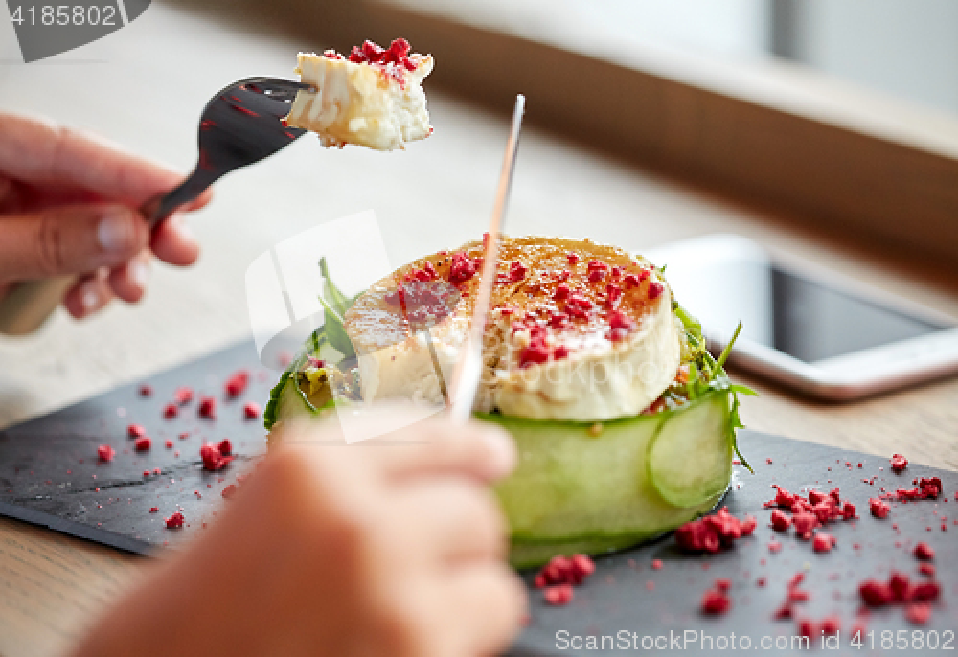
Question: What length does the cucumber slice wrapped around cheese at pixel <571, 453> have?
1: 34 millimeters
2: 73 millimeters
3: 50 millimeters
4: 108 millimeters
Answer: 4

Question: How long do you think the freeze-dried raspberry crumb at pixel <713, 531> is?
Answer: 19 millimeters

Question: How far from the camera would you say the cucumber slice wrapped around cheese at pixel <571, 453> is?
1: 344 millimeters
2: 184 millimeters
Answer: 1

